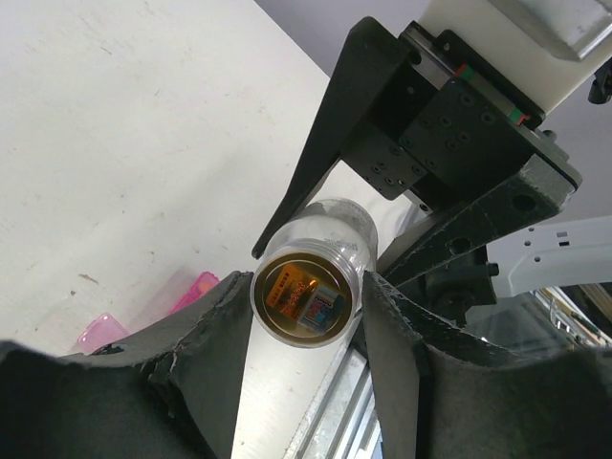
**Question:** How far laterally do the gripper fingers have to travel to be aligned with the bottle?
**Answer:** Right by 0.3 cm

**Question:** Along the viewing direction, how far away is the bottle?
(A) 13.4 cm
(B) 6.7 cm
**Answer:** A

